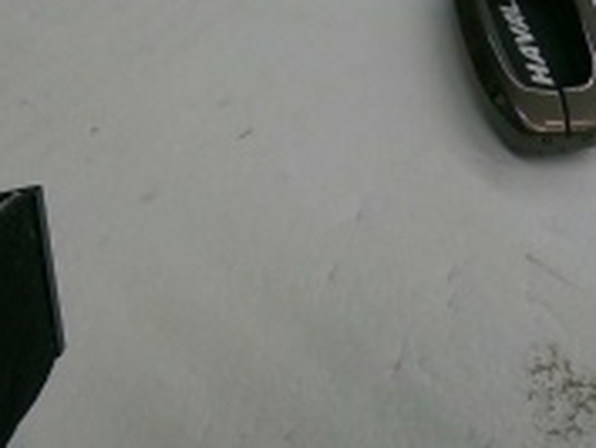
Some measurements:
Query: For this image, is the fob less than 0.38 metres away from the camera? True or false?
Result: True.
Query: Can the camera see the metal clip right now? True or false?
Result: False.
